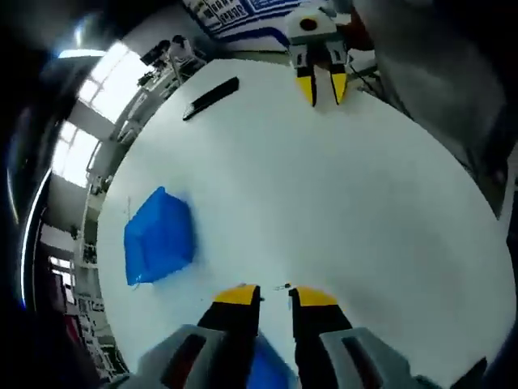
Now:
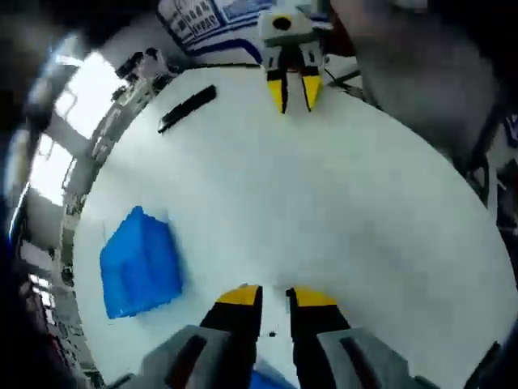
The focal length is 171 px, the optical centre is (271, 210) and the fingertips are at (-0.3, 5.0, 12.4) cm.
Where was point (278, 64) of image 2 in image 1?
[306, 61]
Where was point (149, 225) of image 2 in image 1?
[170, 204]
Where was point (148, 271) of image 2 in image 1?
[166, 244]
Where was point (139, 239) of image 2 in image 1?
[160, 217]
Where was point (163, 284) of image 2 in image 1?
[178, 255]
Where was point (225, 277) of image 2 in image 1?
[237, 257]
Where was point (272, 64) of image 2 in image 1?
[300, 61]
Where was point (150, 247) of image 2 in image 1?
[170, 224]
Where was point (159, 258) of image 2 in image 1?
[177, 234]
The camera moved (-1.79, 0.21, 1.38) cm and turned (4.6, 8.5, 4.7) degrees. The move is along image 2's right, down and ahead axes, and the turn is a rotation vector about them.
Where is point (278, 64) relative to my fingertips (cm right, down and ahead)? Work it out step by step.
In image 1: (306, 61)
Lens distortion: too large to triangulate
Estimated depth ≈ 17.2 cm
Right of the camera ≈ 0.9 cm
Down from the camera ≈ -20.3 cm
From the fingertips = (right, down, depth) - fingertips = (0.9, -20.3, 17.2) - (-0.3, 5.0, 12.4) = (1.2, -25.3, 4.8) cm
If I closed now, would that point be between the fingertips? no
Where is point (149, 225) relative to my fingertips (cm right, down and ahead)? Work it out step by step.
In image 1: (170, 204)
Lens distortion: too large to triangulate
Estimated depth ≈ 17.3 cm
Right of the camera ≈ -15.3 cm
Down from the camera ≈ 1.9 cm
From the fingertips = (right, down, depth) - fingertips = (-15.3, 1.9, 17.3) - (-0.3, 5.0, 12.4) = (-15.0, -3.1, 4.9) cm
If I closed now, would that point be between the fingertips? no
